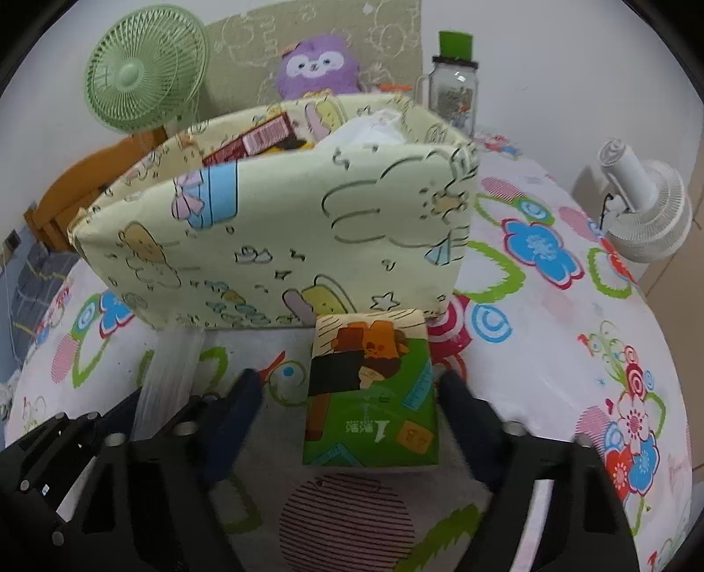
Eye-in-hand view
- Please determine how far apart the box at pixel (286, 245) and the point at (117, 300) are.
- 214 millimetres
- Give me the depth of the box at pixel (286, 245).
- 99 millimetres
- Measure the straight-line distance from the green tissue pack at pixel (372, 395) to the point at (184, 351).
- 116 millimetres
- Which one is deeper in the image, the point at (307, 139) or the point at (184, 351)?
- The point at (307, 139)
- Note to self: check how much farther the green tissue pack at pixel (372, 395) is from the camera than the point at (437, 152).
- 26 millimetres
- camera distance: the point at (496, 378) less than the point at (490, 460)? (Y/N)
- N
- Give me the range from the camera to the point at (246, 310).
- 131 millimetres
